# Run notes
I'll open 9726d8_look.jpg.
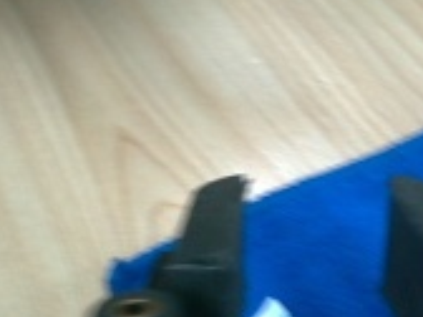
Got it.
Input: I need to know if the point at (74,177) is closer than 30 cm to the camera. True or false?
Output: true
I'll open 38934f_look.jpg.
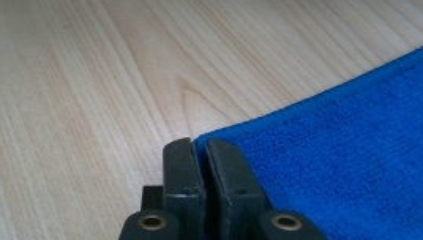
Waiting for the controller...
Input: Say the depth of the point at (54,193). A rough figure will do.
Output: about 11 cm
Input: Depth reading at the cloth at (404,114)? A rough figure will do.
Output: about 12 cm
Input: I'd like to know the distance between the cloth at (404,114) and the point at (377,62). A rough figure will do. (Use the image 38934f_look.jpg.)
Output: about 4 cm
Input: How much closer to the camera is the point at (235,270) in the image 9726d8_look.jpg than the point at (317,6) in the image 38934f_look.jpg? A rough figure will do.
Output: 9 cm
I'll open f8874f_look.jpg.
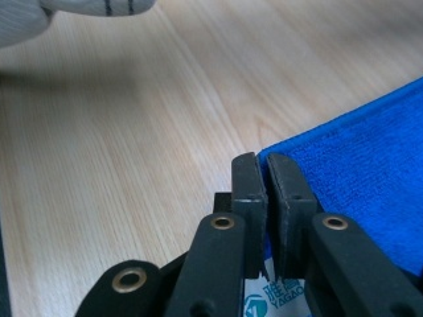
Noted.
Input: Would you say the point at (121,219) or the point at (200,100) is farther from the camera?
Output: the point at (200,100)
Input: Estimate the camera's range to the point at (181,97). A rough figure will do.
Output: about 16 cm
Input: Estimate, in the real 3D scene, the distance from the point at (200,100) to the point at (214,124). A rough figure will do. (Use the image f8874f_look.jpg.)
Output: about 2 cm
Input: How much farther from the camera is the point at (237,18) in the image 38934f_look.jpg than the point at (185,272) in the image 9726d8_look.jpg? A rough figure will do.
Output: 9 cm
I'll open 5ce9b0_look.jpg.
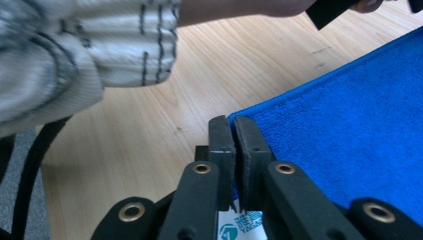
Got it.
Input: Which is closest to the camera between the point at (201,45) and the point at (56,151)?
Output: the point at (56,151)
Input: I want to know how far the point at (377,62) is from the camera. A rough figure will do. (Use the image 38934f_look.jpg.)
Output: about 15 cm
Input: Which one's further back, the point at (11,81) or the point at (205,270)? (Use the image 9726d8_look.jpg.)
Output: the point at (11,81)
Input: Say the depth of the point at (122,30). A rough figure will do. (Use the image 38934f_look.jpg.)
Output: about 15 cm
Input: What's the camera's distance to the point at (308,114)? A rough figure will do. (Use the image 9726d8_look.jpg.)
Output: about 18 cm
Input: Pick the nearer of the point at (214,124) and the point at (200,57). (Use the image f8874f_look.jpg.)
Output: the point at (214,124)
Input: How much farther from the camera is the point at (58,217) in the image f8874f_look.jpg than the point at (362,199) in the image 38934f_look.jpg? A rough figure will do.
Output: 4 cm
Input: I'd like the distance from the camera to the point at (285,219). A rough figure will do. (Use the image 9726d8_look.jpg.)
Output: about 16 cm
